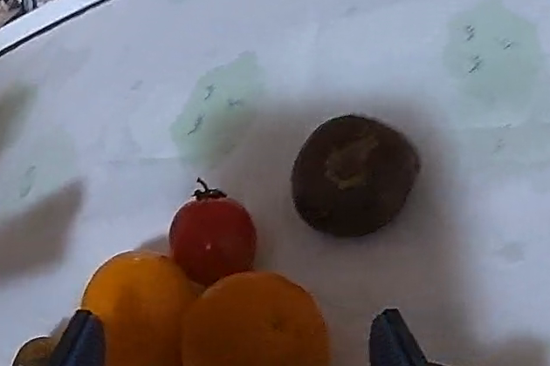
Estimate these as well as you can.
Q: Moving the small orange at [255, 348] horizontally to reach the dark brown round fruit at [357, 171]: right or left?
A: Right
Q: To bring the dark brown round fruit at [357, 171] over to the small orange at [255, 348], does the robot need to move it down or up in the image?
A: Down
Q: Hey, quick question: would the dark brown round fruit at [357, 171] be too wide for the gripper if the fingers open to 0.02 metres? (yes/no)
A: Yes
